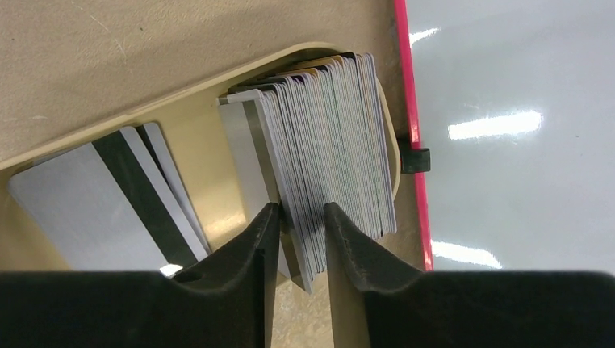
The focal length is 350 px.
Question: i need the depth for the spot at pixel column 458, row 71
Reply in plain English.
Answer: Approximately 19.5 centimetres.

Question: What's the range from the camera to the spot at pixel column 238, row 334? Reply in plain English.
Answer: Depth: 5.8 centimetres.

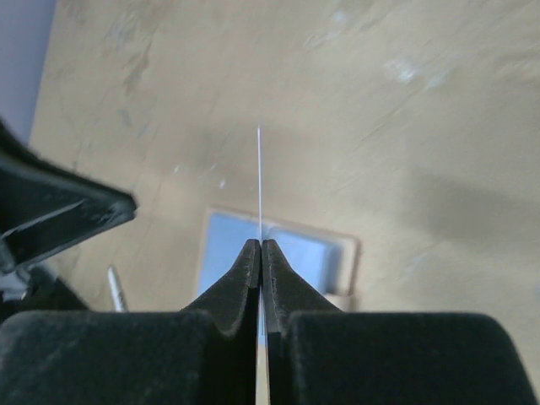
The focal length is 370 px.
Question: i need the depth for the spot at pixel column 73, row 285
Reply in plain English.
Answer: Approximately 51.5 centimetres.

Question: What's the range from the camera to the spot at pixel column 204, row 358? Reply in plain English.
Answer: Depth: 3.5 centimetres.

